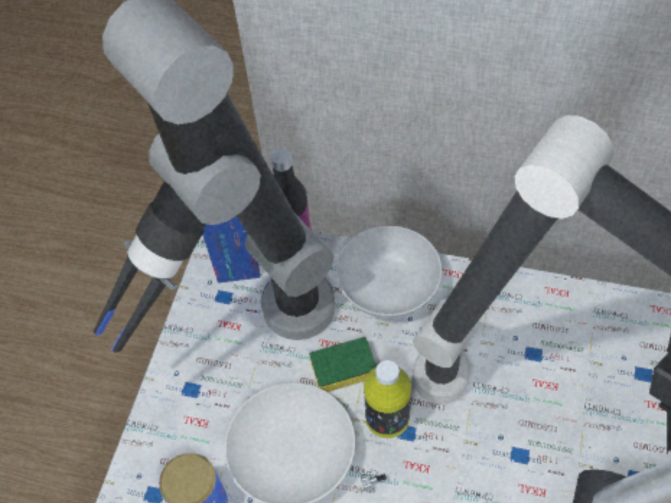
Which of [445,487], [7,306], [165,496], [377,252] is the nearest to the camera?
[165,496]

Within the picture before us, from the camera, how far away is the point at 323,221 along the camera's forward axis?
78.16 inches

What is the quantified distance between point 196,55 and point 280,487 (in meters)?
0.663

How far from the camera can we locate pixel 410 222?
1.910m

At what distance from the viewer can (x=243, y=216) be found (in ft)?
3.606

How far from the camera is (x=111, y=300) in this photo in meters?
1.098

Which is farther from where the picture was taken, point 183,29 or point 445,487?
point 445,487

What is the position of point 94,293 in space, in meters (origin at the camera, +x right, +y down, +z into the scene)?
(-0.605, 0.106, 2.234)

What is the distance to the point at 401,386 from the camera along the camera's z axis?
3.871 ft

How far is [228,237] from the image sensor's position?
1.332 m

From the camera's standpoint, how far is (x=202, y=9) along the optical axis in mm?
2787

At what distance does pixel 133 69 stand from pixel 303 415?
63.2cm

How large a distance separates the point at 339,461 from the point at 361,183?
2.432 feet

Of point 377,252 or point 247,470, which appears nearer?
point 247,470

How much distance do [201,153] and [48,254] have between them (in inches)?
58.82

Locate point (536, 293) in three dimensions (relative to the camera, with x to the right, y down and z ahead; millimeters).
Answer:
(321, 67, 1397)

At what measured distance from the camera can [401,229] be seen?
141.4 centimetres
